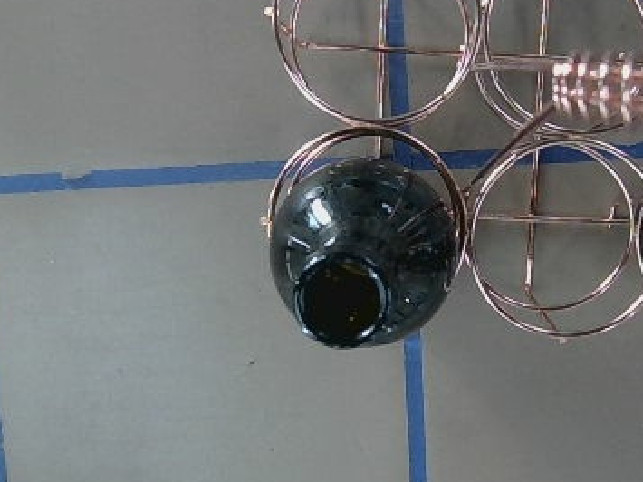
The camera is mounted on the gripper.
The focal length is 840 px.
Taking 30 cm as the threshold, is pixel (31, 249) beyond it from the camera? -> Yes
In this picture, how far from the camera is pixel (158, 198)? -> 48.1 cm
What is the depth value of pixel (44, 183)? -> 48.8 cm
Give me the range from the camera to pixel (187, 332). -> 48.8 cm
